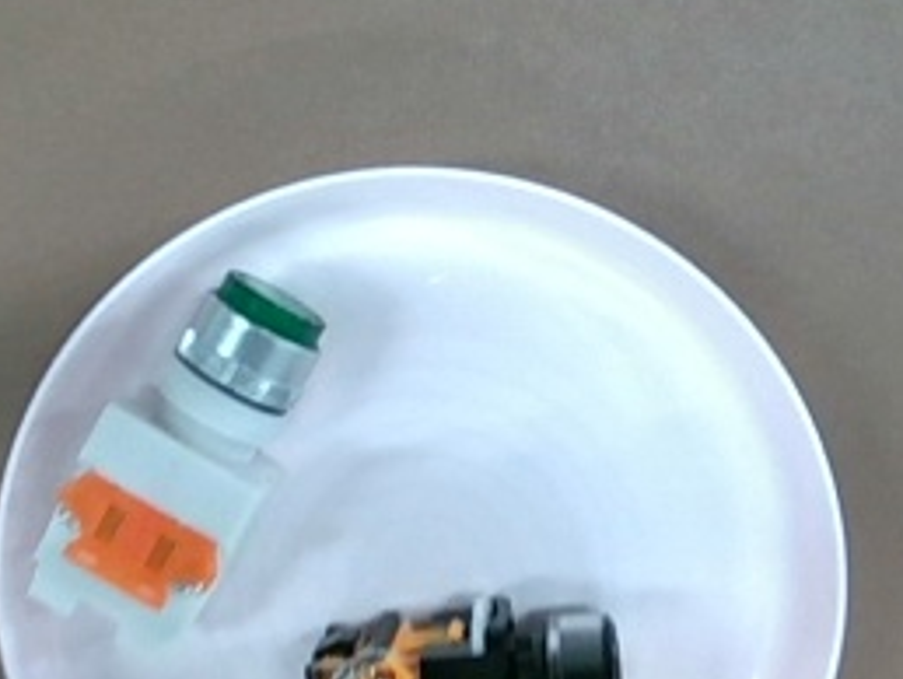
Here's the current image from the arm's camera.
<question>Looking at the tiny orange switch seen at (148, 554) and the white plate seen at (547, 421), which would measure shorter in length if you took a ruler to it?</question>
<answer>the tiny orange switch</answer>
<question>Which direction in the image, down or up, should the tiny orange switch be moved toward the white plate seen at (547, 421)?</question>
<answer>up</answer>
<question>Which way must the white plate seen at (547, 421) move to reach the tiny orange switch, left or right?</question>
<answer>left</answer>
